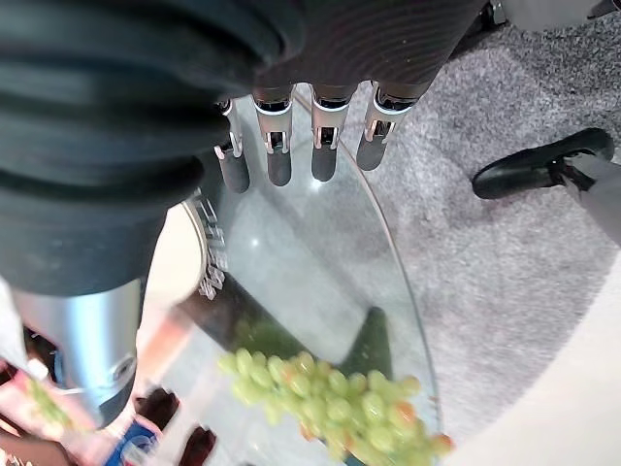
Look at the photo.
Give me the depth of the spot at <253, 349>.
A: 865 mm B: 412 mm
B
i need the depth for the spot at <493, 392>
A: 2871 mm B: 5131 mm C: 899 mm D: 1607 mm
C
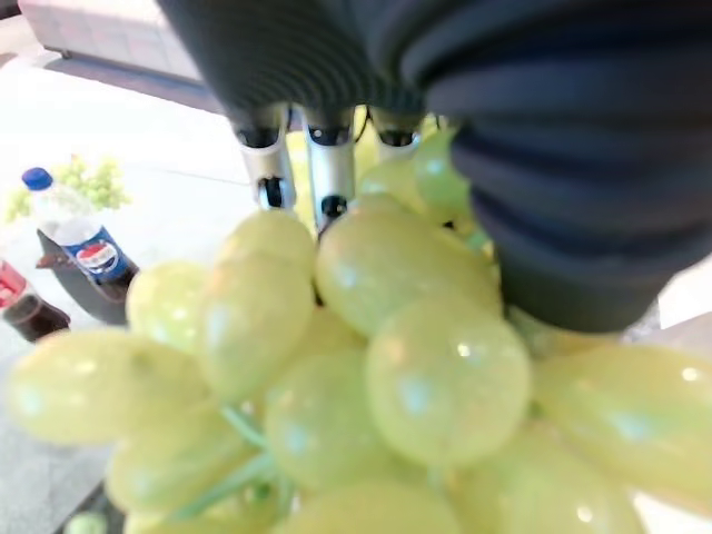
Give me the depth of the spot at <364, 330>.
A: 132 mm B: 67 mm C: 34 mm D: 262 mm
B
i need the depth for the spot at <118, 350>
A: 151 mm B: 99 mm C: 65 mm
C
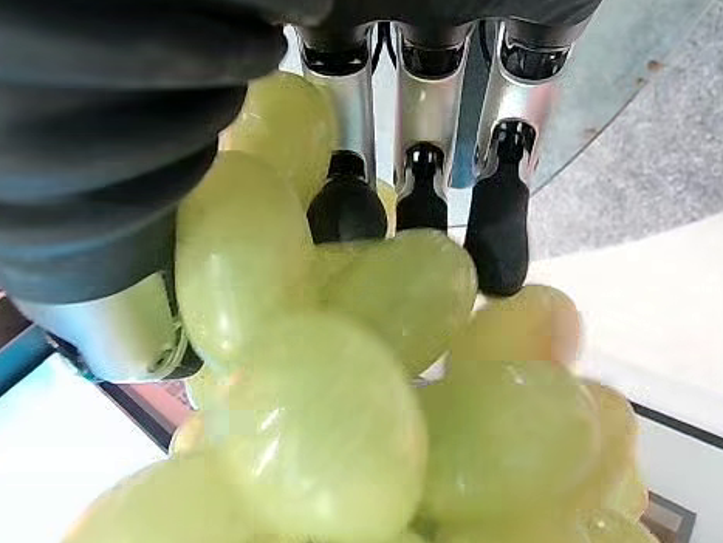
Give me the depth of the spot at <486, 458>.
A: 138 mm B: 67 mm
B
i need the depth for the spot at <514, 119>
A: 68 mm B: 121 mm
B
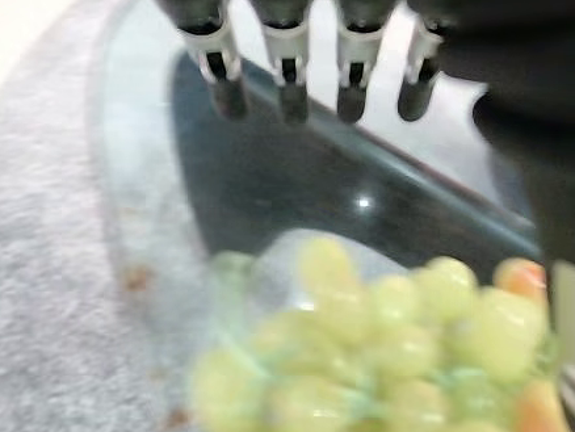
Give me the depth of the spot at <499, 345>.
A: 30 mm B: 14 mm C: 63 mm D: 133 mm
D
i need the depth for the spot at <158, 28>
A: 187 mm B: 359 mm C: 97 mm
B
